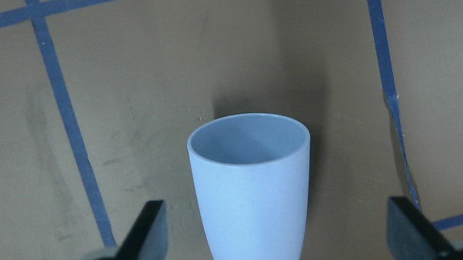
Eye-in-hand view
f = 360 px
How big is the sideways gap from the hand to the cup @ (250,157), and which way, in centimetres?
1.1 centimetres to the left
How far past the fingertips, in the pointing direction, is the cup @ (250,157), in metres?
0.104 metres
